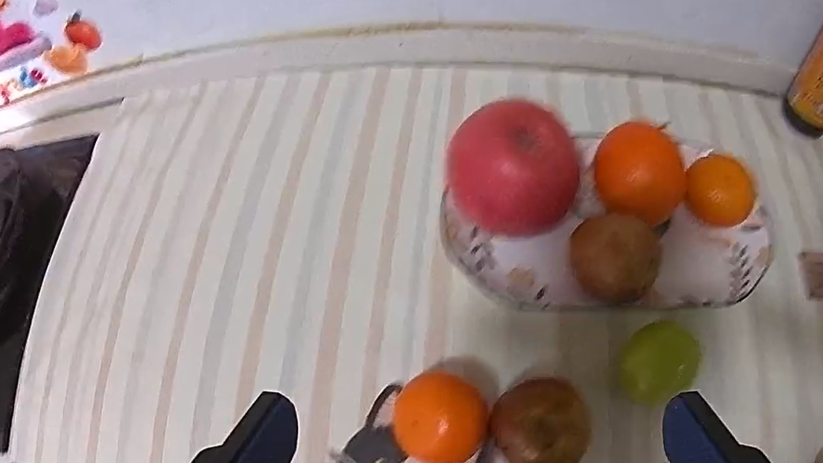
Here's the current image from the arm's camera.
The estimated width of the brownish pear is 6.4cm.
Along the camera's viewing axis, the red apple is 31.0cm out.
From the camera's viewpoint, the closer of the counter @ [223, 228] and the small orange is the small orange.
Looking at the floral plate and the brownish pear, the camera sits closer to the brownish pear.
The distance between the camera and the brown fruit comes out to 27.0cm.
